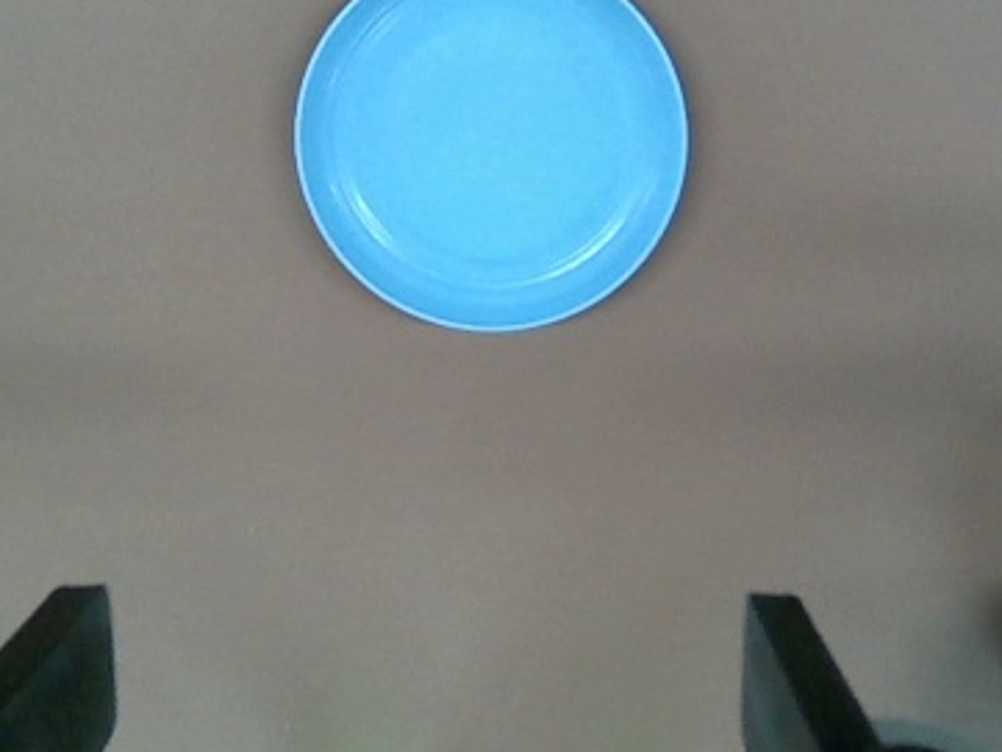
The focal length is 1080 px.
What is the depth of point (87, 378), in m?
0.612
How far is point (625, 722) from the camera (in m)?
0.661
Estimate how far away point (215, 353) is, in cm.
60.6
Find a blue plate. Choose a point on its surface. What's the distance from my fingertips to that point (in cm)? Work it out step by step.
Where the fingertips would meet: pixel (438, 620), depth ≈ 16.4 cm
Blue plate: pixel (492, 115), depth ≈ 56.4 cm
Ahead = object depth − fingertip depth = 56.4 − 16.4 = 40.0 cm
Right of the fingertips ≈ 0.2 cm
Down from the fingertips ≈ -11.9 cm
Straight-line distance = √(ahead² + right² + down²) = √(40.0² + 0.2² + (-11.9)²) = 41.7 cm
